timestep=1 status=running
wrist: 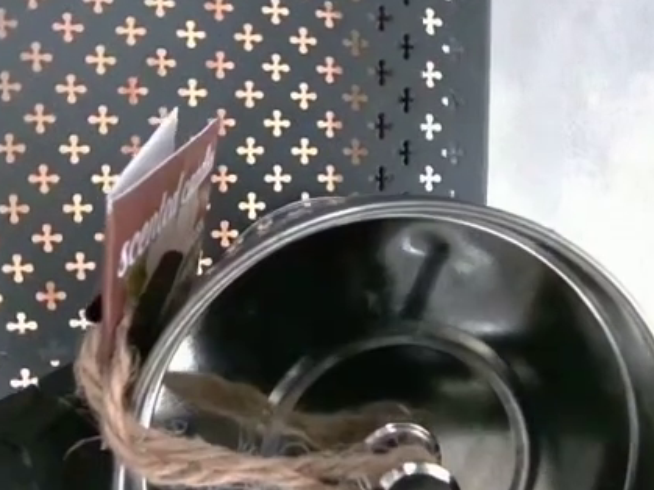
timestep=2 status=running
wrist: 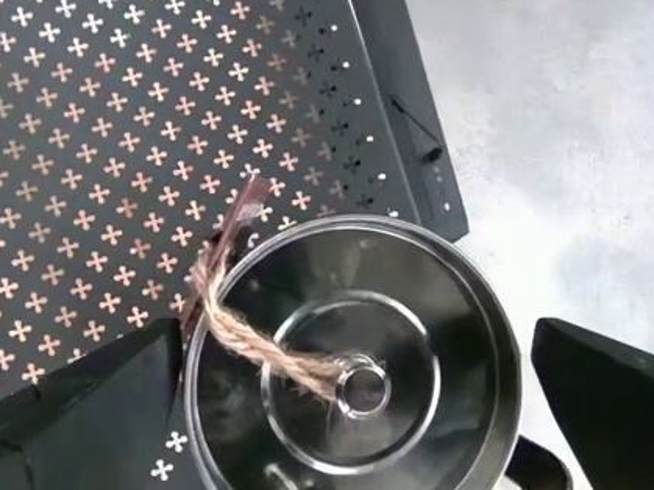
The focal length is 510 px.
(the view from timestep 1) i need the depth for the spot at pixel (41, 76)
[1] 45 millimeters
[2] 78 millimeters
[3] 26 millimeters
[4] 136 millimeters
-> [4] 136 millimeters
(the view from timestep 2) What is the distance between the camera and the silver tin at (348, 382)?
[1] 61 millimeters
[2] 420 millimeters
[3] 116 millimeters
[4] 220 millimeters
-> [3] 116 millimeters
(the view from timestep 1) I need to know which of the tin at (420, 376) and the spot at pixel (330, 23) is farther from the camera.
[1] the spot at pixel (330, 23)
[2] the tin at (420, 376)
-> [1] the spot at pixel (330, 23)
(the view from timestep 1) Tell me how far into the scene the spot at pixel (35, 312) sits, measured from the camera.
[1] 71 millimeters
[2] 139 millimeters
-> [2] 139 millimeters
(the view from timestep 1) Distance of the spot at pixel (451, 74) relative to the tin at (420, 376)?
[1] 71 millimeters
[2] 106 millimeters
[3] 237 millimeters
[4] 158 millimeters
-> [2] 106 millimeters
